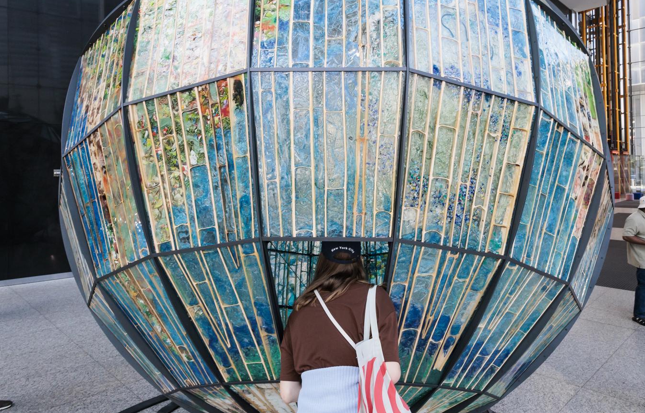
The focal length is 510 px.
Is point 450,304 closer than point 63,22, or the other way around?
point 450,304

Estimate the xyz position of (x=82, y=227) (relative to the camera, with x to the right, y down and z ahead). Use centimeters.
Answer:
(-98, 8, 210)

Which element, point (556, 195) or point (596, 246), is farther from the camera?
point (596, 246)

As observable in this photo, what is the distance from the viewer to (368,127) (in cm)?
157

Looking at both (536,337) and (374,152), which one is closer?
(374,152)

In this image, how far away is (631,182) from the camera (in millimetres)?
31884

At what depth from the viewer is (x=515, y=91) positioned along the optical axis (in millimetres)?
1701

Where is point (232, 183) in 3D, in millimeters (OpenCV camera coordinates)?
(-285, -74, 1615)

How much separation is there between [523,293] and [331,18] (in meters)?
1.17

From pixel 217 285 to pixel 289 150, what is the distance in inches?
20.9

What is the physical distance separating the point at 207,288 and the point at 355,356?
544 mm

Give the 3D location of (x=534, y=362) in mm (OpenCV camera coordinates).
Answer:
(915, 670, 2256)

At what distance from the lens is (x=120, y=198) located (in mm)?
1800

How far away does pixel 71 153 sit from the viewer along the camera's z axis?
2087 mm

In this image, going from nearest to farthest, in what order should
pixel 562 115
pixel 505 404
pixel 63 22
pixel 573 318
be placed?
pixel 562 115 < pixel 573 318 < pixel 505 404 < pixel 63 22

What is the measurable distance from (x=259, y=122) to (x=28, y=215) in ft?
26.1

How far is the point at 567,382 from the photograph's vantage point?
13.8 ft

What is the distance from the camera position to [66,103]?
2485 millimetres

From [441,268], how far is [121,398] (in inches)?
125

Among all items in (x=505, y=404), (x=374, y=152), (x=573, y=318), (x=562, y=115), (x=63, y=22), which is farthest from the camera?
(x=63, y=22)

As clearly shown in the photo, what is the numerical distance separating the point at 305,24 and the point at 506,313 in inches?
48.3

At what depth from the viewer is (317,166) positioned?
1.57 m

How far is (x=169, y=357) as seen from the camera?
1.99 metres
